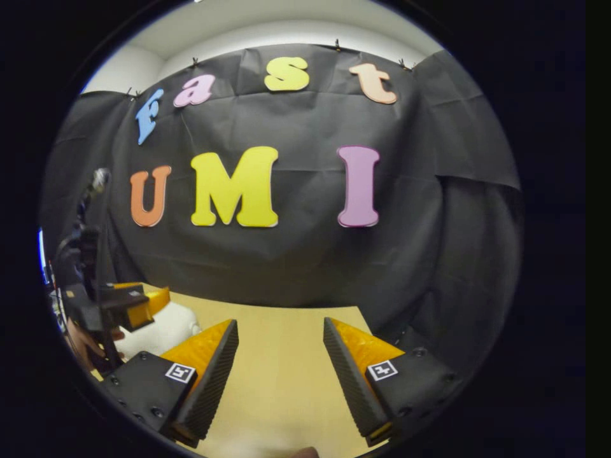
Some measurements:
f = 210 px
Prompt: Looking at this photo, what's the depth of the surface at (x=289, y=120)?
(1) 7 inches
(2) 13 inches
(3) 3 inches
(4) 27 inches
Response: 4

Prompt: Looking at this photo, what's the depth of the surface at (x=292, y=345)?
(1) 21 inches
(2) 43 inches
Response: 1

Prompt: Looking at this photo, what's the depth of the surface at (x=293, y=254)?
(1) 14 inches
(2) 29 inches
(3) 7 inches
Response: 2

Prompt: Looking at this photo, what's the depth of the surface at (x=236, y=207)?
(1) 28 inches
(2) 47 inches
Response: 1

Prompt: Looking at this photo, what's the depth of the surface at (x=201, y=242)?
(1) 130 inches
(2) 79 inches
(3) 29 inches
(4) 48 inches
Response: 3

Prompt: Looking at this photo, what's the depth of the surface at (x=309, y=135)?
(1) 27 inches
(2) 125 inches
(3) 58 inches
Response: 1

